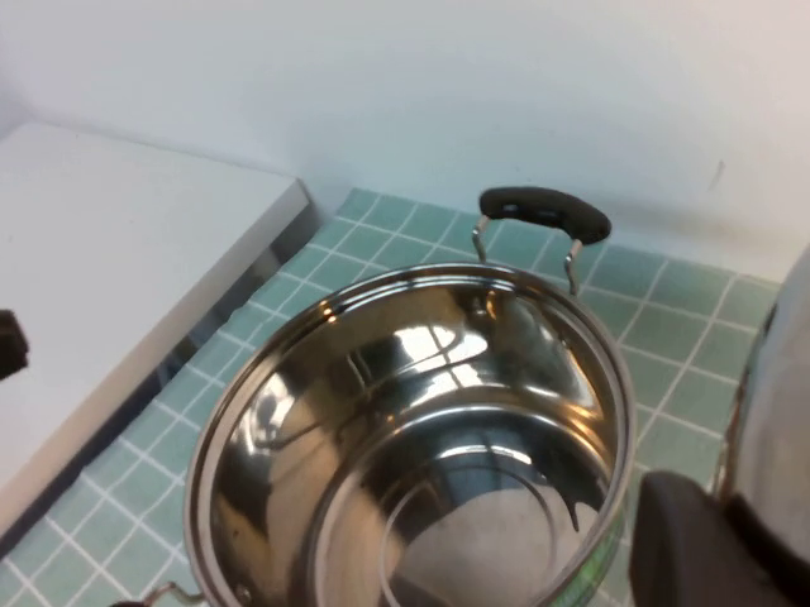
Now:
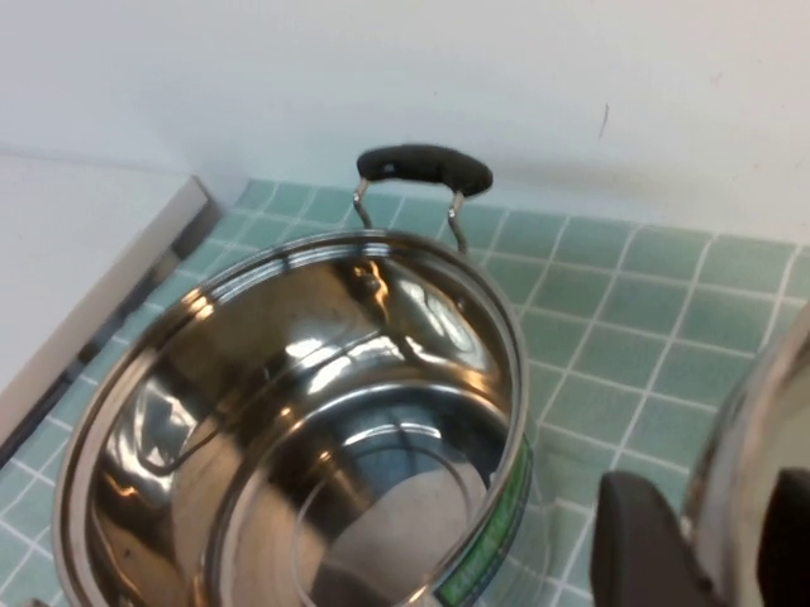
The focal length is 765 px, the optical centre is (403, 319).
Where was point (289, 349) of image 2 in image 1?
[397, 362]
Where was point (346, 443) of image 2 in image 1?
[437, 457]
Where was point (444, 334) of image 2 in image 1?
[549, 368]
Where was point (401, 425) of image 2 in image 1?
[492, 447]
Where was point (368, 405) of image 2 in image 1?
[463, 423]
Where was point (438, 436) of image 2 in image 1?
[527, 462]
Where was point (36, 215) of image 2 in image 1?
[146, 203]
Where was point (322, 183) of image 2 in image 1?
[422, 201]
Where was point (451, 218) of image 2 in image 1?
[567, 262]
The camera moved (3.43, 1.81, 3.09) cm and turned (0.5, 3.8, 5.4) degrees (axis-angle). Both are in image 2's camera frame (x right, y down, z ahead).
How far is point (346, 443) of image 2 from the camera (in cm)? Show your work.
In image 1: (437, 457)
Lens distortion: small
Without the rotation = (437, 457) rotated by (-0.5, -3.8, -5.4) degrees = (399, 462)
Shift in x = 399 − 346 = 53 px
Pixels from centre = 399 − 403 = -4 px
Depth = (focal length × move right − pixels from centre × move ahead) ÷ shift = (765 × 3.43 − (-4) × 3.09) ÷ 53 = (2623.95 − (-12.36)) ÷ 53 = 2636.31 ÷ 53 = 49.7 cm
